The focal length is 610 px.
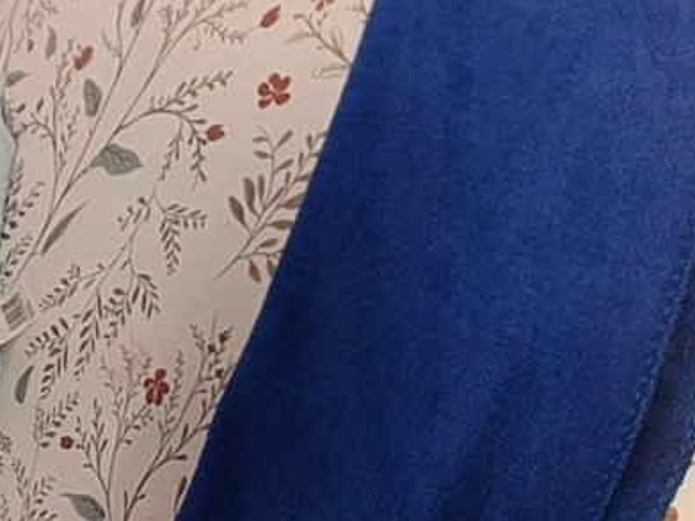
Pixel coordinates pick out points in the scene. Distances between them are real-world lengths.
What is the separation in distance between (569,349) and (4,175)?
1.031 ft

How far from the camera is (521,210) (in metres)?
0.174

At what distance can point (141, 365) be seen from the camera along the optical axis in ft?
0.775

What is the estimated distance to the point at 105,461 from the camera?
0.234m

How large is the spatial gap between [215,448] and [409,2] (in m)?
0.177

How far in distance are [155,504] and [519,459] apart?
14.2 centimetres

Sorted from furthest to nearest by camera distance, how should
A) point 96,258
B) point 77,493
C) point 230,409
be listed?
point 96,258 → point 77,493 → point 230,409

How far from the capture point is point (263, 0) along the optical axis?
252 millimetres

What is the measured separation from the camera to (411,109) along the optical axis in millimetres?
200

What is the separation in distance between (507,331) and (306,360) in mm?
67

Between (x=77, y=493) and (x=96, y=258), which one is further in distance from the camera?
(x=96, y=258)

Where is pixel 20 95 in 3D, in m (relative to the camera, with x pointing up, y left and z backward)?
(0.110, 0.206, -0.341)

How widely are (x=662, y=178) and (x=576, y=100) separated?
0.116ft

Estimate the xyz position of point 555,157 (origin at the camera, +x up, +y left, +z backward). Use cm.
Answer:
(3.1, -6.2, -17.3)

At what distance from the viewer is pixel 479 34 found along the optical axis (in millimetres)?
193

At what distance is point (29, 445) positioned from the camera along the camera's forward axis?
0.260m

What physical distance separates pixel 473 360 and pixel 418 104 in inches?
3.40

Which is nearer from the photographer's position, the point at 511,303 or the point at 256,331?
the point at 511,303

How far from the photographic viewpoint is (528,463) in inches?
6.13

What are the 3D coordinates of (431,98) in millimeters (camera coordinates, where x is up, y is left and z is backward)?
(54, -28, -198)

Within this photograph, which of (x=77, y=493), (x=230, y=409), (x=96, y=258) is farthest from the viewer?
(x=96, y=258)

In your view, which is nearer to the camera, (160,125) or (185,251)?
(185,251)

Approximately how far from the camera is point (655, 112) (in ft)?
0.535
